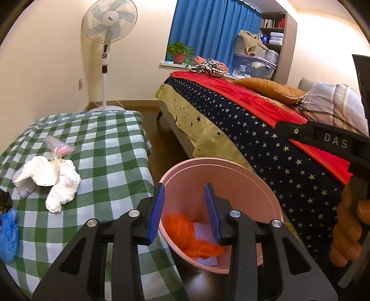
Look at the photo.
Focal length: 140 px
depth from camera for point (164,79)
In centimetres, please. Round it.
Answer:
139 cm.
depth from camera for the pink bin at (231,167)
In centimetres, please. Round it.
Answer:
33 cm.
depth from camera for the checked table at (104,138)
In centimetres, please. Round it.
Answer:
30 cm.
depth from camera for point (159,73)
In centimetres, please. Round it.
Answer:
132 cm.
